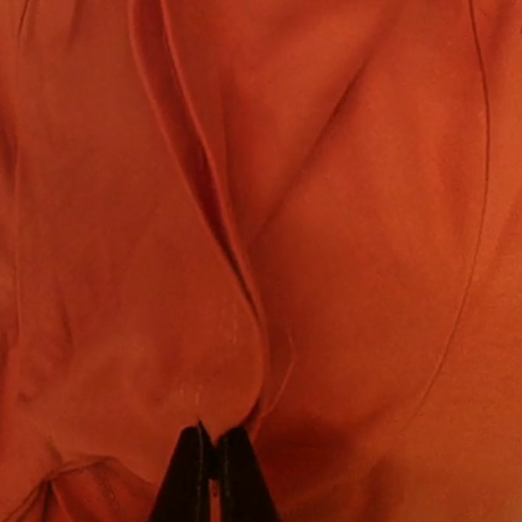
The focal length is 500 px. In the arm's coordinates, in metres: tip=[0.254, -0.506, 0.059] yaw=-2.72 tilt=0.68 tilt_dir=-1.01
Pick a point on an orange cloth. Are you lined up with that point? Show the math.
Orange cloth: at (258, 177)
Spot straight below the gripper: (226, 424)
Gap right in the picture ≈ 0.009 m
Gap up in the picture ≈ 0.064 m
Picture right, in the arm's axes = (cos(yaw), sin(yaw)) = (cos(-2.72), sin(-2.72)) = (-0.912, -0.409)
Picture up, in the arm's axes = (-sin(yaw), cos(yaw)) = (0.409, -0.912)
Move = gap right × picture right + gap up × picture up = 0.009 × (-0.912, -0.409) + 0.064 × (0.409, -0.912) = (0.018, -0.062) m
New position = tip + move = (0.254, -0.506) + (0.018, -0.062) = (0.272, -0.568) m
Length of the move = √(0.018² + (-0.062)²) = 0.065 m
Lined up (within 0.02 m)? 0.065 ≥ 0.02, so no
